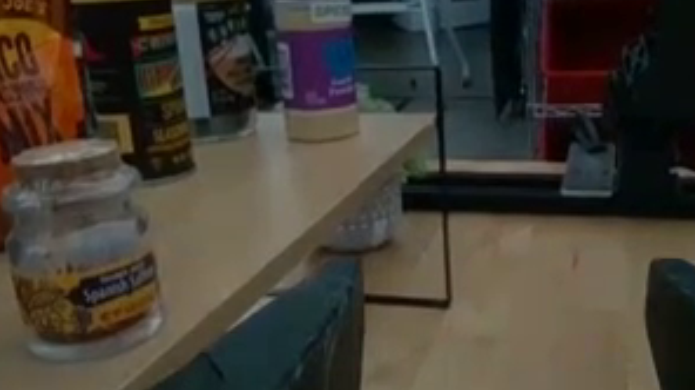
**distance from camera to the point at [184, 17]? Measure in millimeters.**
I'd say 455 mm.

**distance from camera to the point at [343, 252]? Measure in millimeters.**
I'd say 671 mm.

**distance from camera to the point at [386, 306]? Measure in millimeters.**
I'd say 568 mm.

**distance from camera to the point at [682, 358]? Measure in millimeters.**
I'd say 90 mm.

**distance from camera to the point at [412, 45]? Measure in millimeters.**
I'd say 5167 mm.

